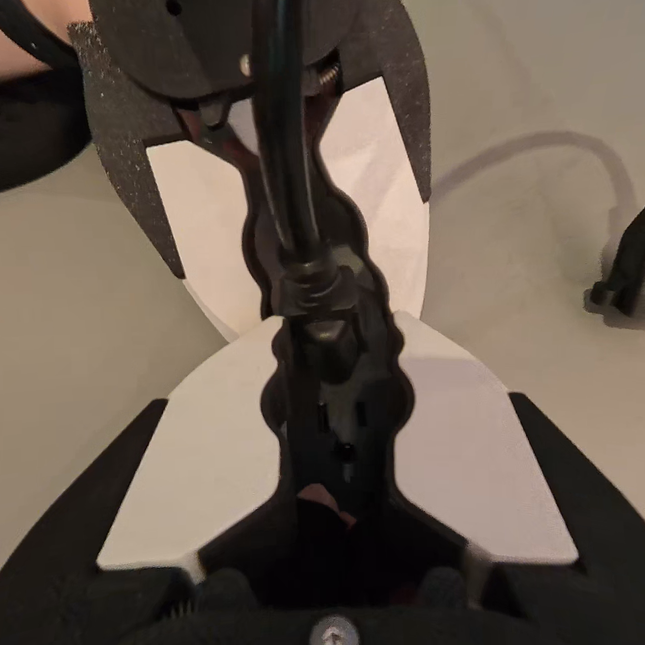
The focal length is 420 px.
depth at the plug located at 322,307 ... 11.8 cm
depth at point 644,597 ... 5.4 cm
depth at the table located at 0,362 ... 19.5 cm
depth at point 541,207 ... 19.5 cm
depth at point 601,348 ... 16.3 cm
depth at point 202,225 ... 13.9 cm
